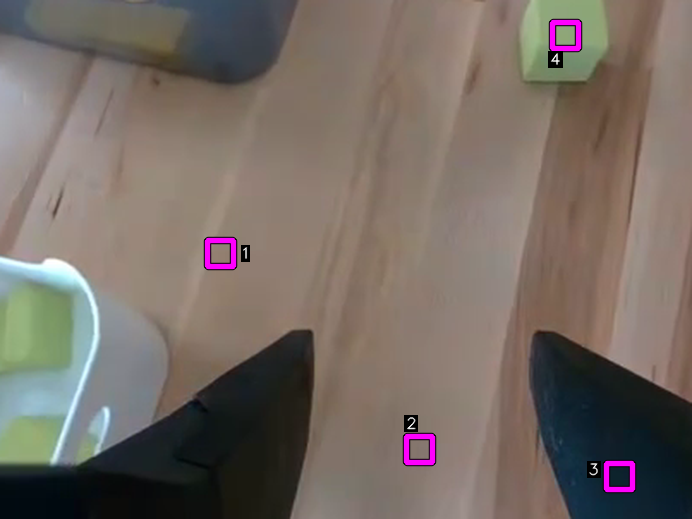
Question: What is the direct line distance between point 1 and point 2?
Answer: 12 centimeters.

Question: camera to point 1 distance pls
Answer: 25 centimeters.

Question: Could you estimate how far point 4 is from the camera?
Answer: 24 centimeters.

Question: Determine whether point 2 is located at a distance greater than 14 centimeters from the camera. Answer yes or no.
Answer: Yes.

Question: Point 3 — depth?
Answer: 7 centimeters.

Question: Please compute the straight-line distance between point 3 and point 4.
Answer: 22 centimeters.

